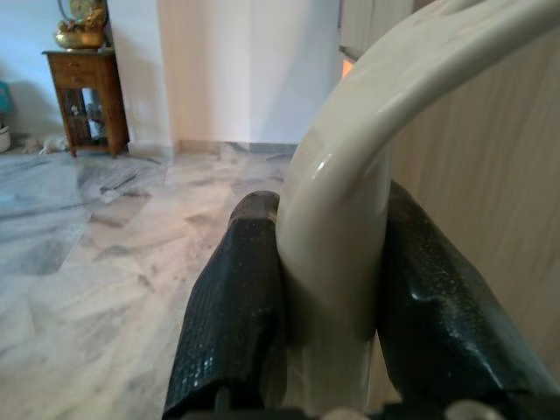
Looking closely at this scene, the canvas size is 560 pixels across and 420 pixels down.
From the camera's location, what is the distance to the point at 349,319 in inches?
2.67

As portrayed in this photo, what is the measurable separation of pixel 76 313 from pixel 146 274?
0.823 feet

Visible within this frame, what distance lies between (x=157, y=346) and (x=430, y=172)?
84.8 centimetres

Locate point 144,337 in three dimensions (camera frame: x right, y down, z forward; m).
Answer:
(-0.394, 0.386, 1.014)

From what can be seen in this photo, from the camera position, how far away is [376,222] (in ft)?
0.204

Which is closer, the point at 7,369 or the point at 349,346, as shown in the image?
the point at 349,346

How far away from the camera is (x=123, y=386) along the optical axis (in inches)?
34.38

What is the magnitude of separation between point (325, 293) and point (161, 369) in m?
1.004

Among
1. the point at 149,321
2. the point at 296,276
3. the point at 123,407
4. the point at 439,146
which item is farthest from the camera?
the point at 149,321

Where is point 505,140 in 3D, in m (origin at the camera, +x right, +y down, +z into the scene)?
(0.348, -0.098, 0.545)

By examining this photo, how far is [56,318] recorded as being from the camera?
1.067m

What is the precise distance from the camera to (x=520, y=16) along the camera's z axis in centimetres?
6.6

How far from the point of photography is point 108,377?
89.3 cm

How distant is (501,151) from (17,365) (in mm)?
1209

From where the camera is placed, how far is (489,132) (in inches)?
21.31

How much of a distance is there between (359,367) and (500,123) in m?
0.578

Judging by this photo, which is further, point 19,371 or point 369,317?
point 19,371

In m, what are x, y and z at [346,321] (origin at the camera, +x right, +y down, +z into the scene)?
(0.013, 0.023, 0.068)

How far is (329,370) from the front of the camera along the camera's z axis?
74 mm

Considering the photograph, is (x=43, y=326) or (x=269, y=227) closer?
(x=269, y=227)

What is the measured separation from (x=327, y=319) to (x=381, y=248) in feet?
0.056

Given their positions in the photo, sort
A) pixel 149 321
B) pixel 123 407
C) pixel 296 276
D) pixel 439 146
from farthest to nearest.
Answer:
pixel 149 321, pixel 123 407, pixel 439 146, pixel 296 276

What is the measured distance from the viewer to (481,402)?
0.063m
